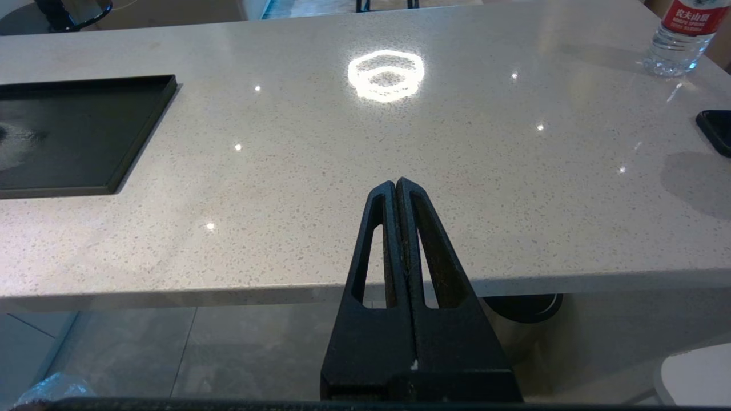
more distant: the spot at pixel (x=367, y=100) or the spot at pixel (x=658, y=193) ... The spot at pixel (x=367, y=100)
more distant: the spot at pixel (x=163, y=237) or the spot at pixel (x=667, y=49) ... The spot at pixel (x=667, y=49)
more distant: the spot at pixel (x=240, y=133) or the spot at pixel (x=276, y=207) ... The spot at pixel (x=240, y=133)
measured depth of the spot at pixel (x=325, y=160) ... 44.0 centimetres
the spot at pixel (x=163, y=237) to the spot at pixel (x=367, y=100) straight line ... 31.4 centimetres
